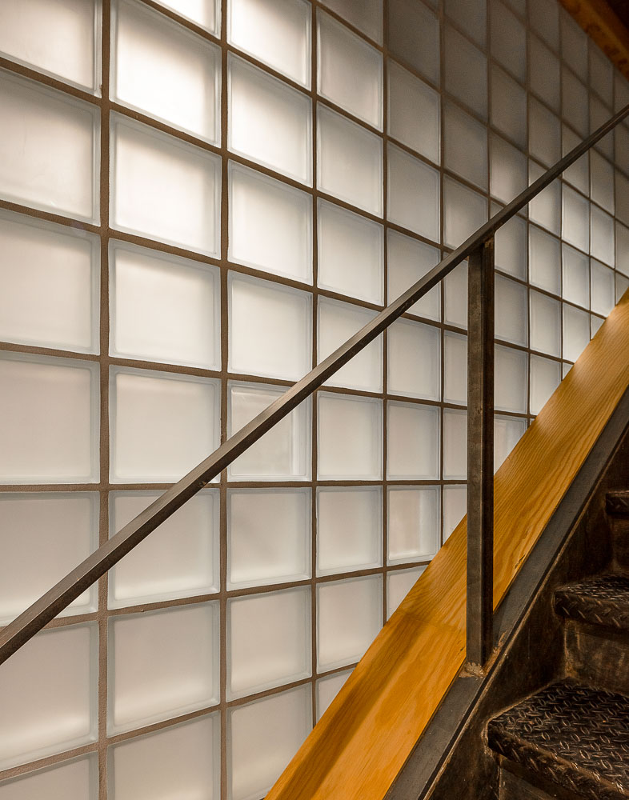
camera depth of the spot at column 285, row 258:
51.6 in.
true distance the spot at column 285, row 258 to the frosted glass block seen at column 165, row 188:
9.8 in.
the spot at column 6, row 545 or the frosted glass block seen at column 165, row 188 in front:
The spot at column 6, row 545.
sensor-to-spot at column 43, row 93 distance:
41.2 in.
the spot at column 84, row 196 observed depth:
42.4 in.
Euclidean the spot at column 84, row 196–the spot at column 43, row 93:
5.8 in.
